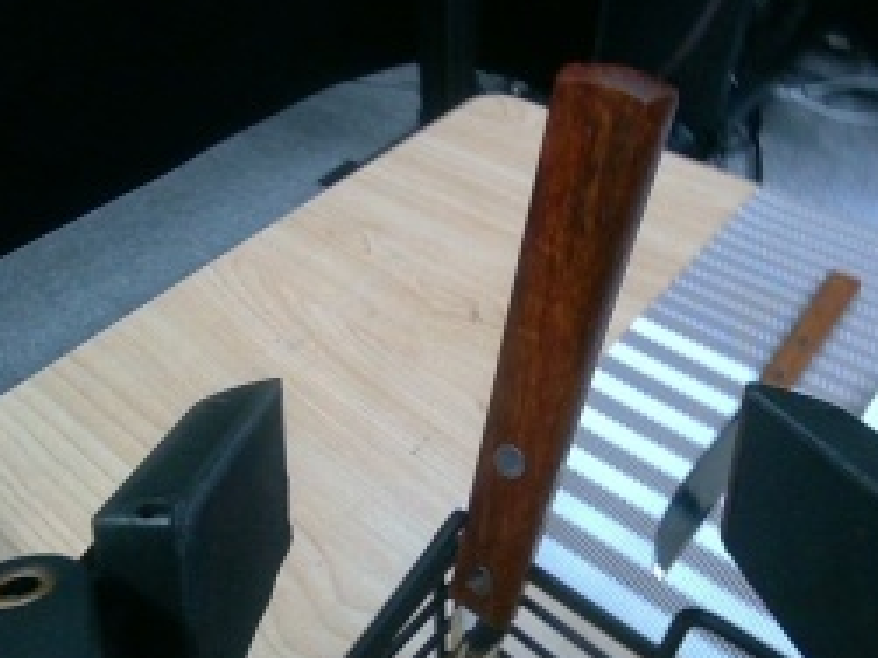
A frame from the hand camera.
need width of the wooden utensil handle at (x=610, y=103)
=> 1.5 cm.
Now determine: the wooden utensil handle at (x=610, y=103) or the knife at (x=697, y=495), which is farther from the camera?
=> The knife.
